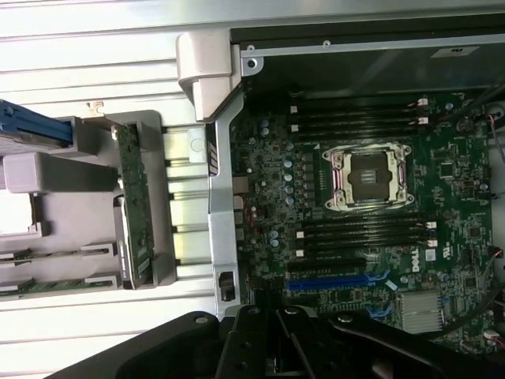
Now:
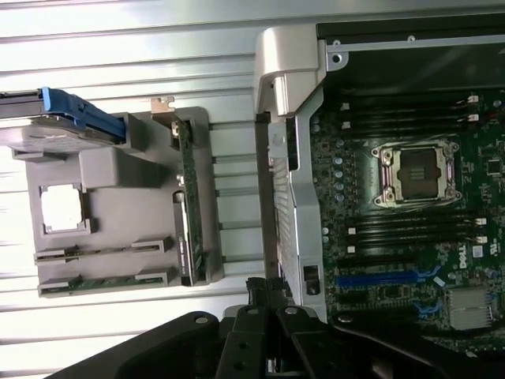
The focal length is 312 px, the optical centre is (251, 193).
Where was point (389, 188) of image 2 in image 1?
[340, 191]
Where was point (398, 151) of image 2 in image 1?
[349, 155]
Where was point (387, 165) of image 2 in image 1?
[338, 168]
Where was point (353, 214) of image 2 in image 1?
[303, 217]
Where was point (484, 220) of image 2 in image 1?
[434, 224]
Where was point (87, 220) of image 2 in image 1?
[38, 224]
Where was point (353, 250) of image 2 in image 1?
[301, 254]
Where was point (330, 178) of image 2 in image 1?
[280, 181]
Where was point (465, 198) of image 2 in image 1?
[417, 201]
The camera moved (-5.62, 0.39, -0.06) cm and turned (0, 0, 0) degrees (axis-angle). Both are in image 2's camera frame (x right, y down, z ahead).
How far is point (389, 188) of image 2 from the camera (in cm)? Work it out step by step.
Same point in image 1: (340, 191)
Lens distortion: small
Corrected for the turn = (340, 191) rotated by (0, 0, 0) degrees = (340, 191)
Disparity in x = 340 - 389 = -49 px
Pixels from centre = 340 - 251 = 89 px
Depth = (focal length * move right - pixels from centre * move ahead) / disparity = (312 * (-5.62) - 89 * (-0.06)) / (-49) = (-1753.44 - (-5.34)) / (-49) = -1748.1 / (-49) = 35.7 cm
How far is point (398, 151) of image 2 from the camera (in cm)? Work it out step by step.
Same point in image 1: (349, 155)
Lens distortion: small
Corrected for the turn = (349, 155) rotated by (0, 0, 0) degrees = (349, 155)
Disparity in x = 349 - 398 = -49 px
Pixels from centre = 349 - 251 = 98 px
Depth = (focal length * move right - pixels from centre * move ahead) / disparity = (312 * (-5.62) - 98 * (-0.06)) / (-49) = (-1753.44 - (-5.88)) / (-49) = -1747.56 / (-49) = 35.7 cm
